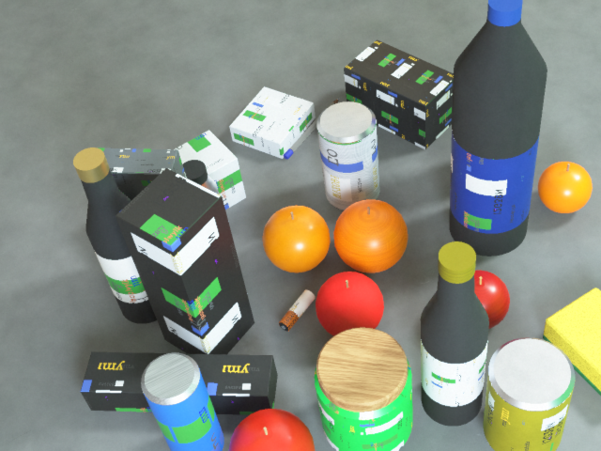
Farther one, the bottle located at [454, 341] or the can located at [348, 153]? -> The can, I'd say.
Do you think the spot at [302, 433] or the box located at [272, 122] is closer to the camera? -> Looks like the spot at [302, 433].
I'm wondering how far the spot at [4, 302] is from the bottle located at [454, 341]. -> Around 54.6 centimeters.
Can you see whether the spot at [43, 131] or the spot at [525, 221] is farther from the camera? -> Probably the spot at [43, 131].
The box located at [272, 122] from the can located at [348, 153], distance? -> I get 18.5 centimeters.
